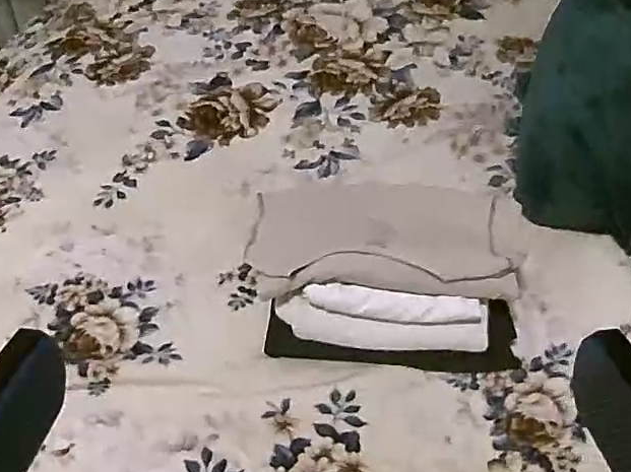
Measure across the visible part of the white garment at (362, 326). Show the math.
True span ≈ 24.9 cm
Edge pixels: (276, 313), (487, 346)
Span in the image = √((487 − 276)² + (346 − 313)²) = 214 px
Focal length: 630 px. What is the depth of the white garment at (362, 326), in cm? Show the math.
Depth = focal length × true span ÷ span in the image = 630 × 24.9 ÷ 214 = 73.3 cm
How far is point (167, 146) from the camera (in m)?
1.01
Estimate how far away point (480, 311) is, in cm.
66.6
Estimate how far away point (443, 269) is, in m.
0.67
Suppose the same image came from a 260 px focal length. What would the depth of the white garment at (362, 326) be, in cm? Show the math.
Depth = focal length × true span ÷ span in the image = 260 × 24.9 ÷ 214 = 30.3 cm
